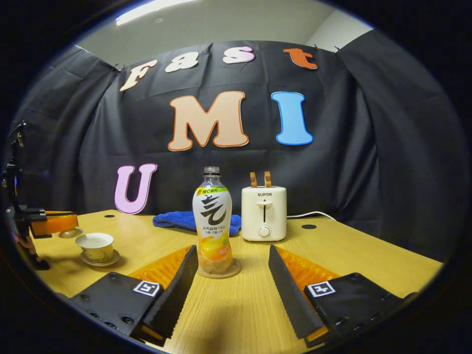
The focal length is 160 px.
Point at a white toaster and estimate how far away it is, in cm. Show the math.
Location: (264, 200)
Endpoints: (241, 213), (286, 213)
Apparent size = 286 - 241 = 45 px
True size ≈ 12.4 cm
Depth = focal length × true size / apparent size = 160 × 12.4 / 45 = 44.1 cm
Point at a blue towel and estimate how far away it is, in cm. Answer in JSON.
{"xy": [174, 219], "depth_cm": 53.1}
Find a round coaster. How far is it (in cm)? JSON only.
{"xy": [233, 269], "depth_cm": 26.0}
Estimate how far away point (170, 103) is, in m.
0.743
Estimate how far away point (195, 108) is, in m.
0.725
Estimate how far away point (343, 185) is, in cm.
70.6
